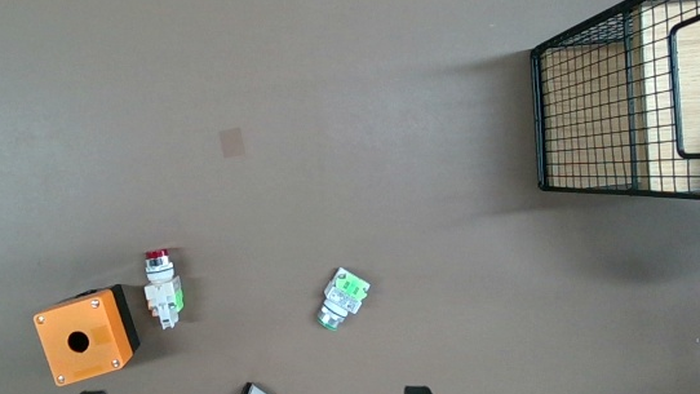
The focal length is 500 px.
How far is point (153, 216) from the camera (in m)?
0.554
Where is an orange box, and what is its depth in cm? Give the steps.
Pixel: (87, 333)
Endpoints: (75, 297), (100, 373)
Size in the image = √((100 - 75)² + (373 - 297)²) = 80 px
Physical size ≈ 8.1 cm
Distance from the camera = focal length × physical size / size in the image = 500 × 8.1 / 80 = 50.6 cm
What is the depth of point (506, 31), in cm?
54.6
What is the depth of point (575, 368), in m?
0.576
